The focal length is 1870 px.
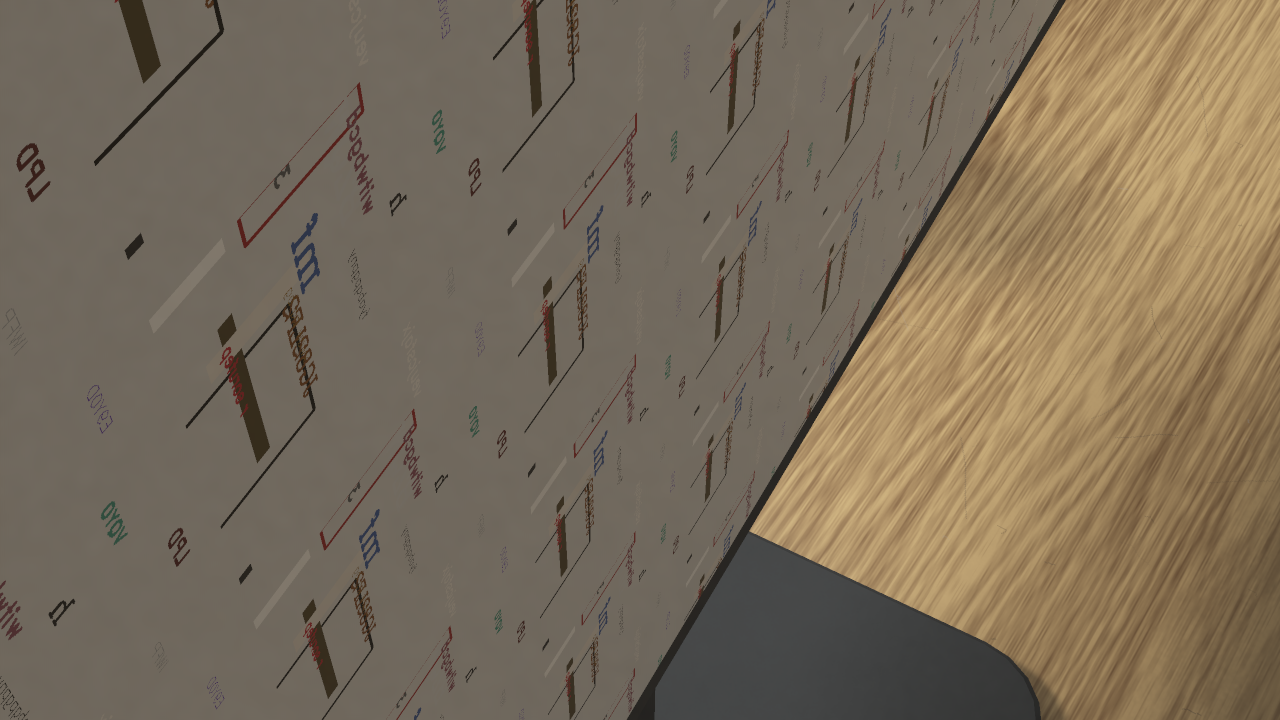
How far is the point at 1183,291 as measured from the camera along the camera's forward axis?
0.627m

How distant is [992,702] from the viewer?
0.528 metres

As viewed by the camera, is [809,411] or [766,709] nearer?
[809,411]

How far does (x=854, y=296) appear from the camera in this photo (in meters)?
0.449

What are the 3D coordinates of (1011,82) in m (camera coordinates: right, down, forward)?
(0.106, -0.079, 0.531)

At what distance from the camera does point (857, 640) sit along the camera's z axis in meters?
0.539

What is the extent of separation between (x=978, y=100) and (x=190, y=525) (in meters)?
0.343

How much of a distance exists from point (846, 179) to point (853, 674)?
19.2 centimetres

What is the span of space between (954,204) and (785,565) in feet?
0.537

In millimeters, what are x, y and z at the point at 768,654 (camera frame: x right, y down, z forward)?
(37, 85, 537)

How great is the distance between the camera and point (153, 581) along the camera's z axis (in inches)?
7.36

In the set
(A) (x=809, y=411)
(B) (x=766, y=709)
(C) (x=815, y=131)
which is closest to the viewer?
(C) (x=815, y=131)

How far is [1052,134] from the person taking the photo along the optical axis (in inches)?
26.34

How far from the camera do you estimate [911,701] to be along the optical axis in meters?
0.528

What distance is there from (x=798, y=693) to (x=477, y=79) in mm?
351

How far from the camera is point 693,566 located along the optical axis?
16.09 inches

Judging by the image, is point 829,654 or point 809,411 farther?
point 829,654

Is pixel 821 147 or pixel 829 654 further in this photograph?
pixel 829 654

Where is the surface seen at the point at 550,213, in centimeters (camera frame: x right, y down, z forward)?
(-1.2, -1.9, 24.5)

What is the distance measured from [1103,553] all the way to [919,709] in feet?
0.277

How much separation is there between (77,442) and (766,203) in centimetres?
19.5

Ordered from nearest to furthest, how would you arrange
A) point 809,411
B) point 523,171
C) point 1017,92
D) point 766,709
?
1. point 523,171
2. point 809,411
3. point 766,709
4. point 1017,92

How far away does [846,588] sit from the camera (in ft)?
1.802
